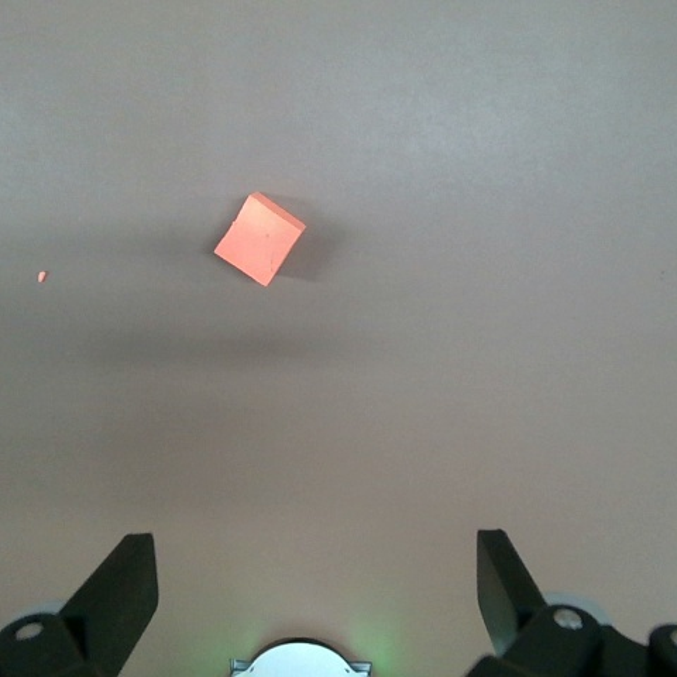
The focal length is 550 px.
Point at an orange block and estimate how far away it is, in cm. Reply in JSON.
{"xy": [260, 239], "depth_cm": 50.7}
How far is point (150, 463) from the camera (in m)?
0.64
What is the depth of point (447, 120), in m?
0.53
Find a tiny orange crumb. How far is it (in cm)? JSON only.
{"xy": [41, 277], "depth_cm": 57.6}
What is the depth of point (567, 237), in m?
0.56
